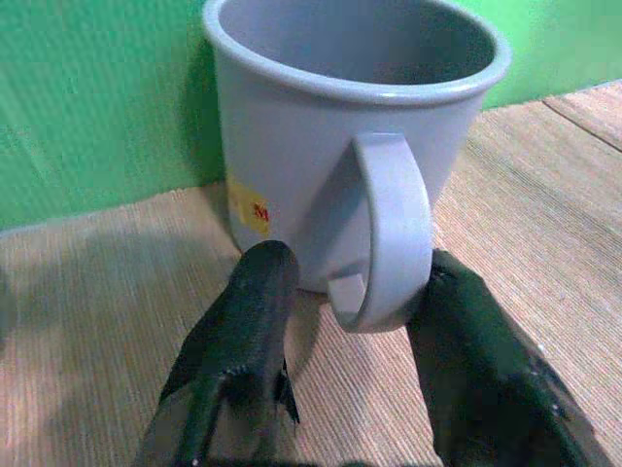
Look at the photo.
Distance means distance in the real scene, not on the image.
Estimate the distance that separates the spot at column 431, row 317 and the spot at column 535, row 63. 25.7 cm
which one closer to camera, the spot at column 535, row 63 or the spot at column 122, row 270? the spot at column 122, row 270
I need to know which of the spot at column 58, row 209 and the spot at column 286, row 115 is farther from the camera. the spot at column 58, row 209
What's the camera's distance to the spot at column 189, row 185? 18.4 cm
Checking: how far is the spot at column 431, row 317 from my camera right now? 7.6 cm
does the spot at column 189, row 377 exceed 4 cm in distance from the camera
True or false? true
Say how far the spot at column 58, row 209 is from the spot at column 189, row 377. 13.0 cm
